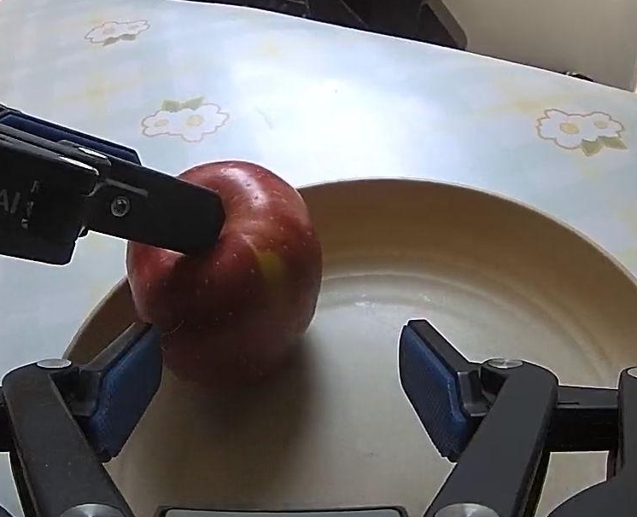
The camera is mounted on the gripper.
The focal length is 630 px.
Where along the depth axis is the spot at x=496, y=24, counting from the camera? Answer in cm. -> approximately 96.6 centimetres
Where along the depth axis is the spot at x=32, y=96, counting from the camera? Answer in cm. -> approximately 35.8 centimetres
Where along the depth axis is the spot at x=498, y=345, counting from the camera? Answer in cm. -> approximately 20.5 centimetres
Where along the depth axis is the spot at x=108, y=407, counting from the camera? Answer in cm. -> approximately 9.9 centimetres
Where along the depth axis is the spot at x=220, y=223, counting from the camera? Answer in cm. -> approximately 16.9 centimetres
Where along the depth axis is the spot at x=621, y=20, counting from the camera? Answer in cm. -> approximately 86.1 centimetres
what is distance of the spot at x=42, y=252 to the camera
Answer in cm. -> approximately 11.0 centimetres
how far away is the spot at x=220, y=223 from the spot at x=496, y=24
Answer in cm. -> approximately 93.4 centimetres
